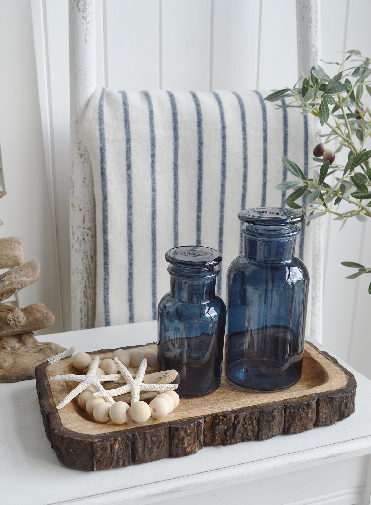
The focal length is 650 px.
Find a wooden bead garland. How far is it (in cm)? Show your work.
Location: (123, 407)
Edge pixels: (56, 377), (173, 408)
Apparent span = √((173 − 56)² + (408 − 377)²) = 121 px
Actual span ≈ 13.1 cm
Distance = focal length × actual span ÷ apparent span = 650 × 13.1 ÷ 121 = 70.4 cm
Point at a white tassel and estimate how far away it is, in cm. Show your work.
Location: (62, 355)
Edge pixels: (46, 360), (77, 349)
Apparent span = √((77 − 46)² + (360 − 349)²) = 33 px
Actual span ≈ 4.1 cm
Distance = focal length × actual span ÷ apparent span = 650 × 4.1 ÷ 33 = 80.8 cm
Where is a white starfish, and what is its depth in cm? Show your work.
Location: (134, 383)
Edge pixels: (92, 394), (176, 383)
Apparent span = √((176 − 92)² + (394 − 383)²) = 85 px
Actual span ≈ 9.3 cm
Distance = focal length × actual span ÷ apparent span = 650 × 9.3 ÷ 85 = 71.1 cm
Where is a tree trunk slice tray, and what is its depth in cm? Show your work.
Location: (194, 415)
Edge pixels: (47, 432), (354, 397)
Apparent span = √((354 − 47)² + (432 − 397)²) = 309 px
Actual span ≈ 33.5 cm
Distance = focal length × actual span ÷ apparent span = 650 × 33.5 ÷ 309 = 70.5 cm
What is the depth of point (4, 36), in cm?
96.7
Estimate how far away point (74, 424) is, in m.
0.684
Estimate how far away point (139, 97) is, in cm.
99.9
